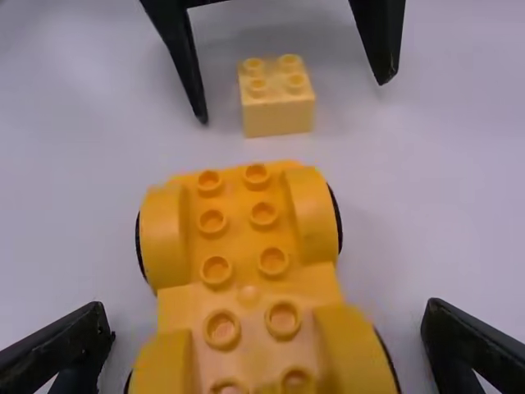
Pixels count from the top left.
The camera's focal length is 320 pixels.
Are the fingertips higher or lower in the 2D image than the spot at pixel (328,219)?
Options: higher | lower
lower
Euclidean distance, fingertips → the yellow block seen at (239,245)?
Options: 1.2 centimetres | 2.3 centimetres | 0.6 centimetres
2.3 centimetres
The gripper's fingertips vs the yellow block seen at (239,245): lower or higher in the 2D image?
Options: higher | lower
lower
